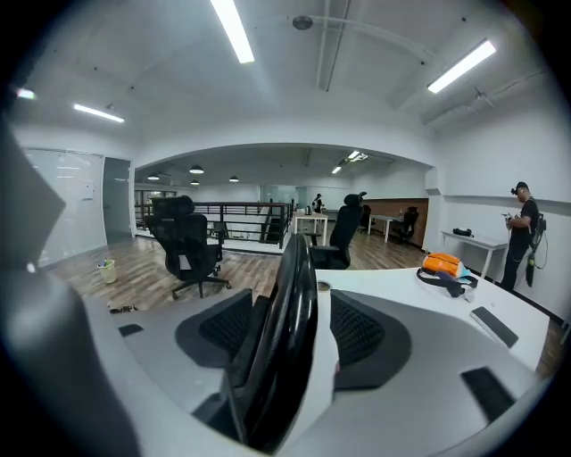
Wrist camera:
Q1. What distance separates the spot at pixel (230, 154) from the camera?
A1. The spot at pixel (230, 154) is at a depth of 4.74 m.

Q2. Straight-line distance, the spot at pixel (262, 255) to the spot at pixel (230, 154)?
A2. The spot at pixel (262, 255) and the spot at pixel (230, 154) are 4.36 m apart.

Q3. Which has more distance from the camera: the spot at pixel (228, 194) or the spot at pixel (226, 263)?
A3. Of the spot at pixel (226, 263) and the spot at pixel (228, 194), the more remote from the camera is the spot at pixel (228, 194).

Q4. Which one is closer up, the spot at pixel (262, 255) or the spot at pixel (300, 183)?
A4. Between the spot at pixel (300, 183) and the spot at pixel (262, 255), the nearer to the camera turns out to be the spot at pixel (262, 255).

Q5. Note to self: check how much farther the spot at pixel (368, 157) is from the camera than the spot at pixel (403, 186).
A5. The camera's distance to the spot at pixel (368, 157) is greater than its distance to the spot at pixel (403, 186) by 0.66 m.

